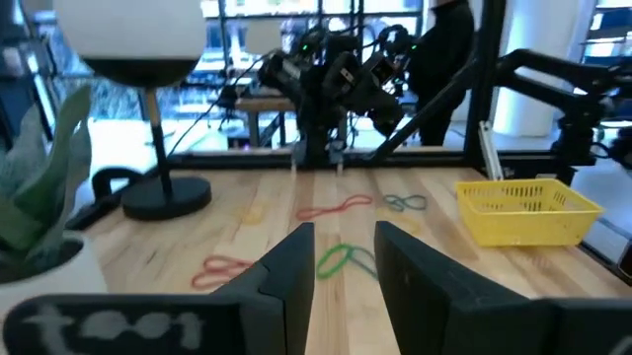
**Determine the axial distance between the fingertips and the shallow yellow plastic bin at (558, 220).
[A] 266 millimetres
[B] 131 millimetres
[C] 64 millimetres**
[A]

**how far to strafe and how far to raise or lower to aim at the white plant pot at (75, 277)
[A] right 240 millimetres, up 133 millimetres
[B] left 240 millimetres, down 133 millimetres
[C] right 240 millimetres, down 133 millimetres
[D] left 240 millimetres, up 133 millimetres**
[B]

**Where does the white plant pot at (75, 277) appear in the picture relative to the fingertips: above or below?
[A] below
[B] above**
[A]

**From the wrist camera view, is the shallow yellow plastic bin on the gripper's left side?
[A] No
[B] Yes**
[A]

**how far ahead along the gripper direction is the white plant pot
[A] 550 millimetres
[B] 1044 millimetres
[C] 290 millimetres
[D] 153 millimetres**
[D]

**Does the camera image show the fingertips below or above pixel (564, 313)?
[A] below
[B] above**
[B]

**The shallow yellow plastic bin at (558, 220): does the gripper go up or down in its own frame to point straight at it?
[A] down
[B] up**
[A]

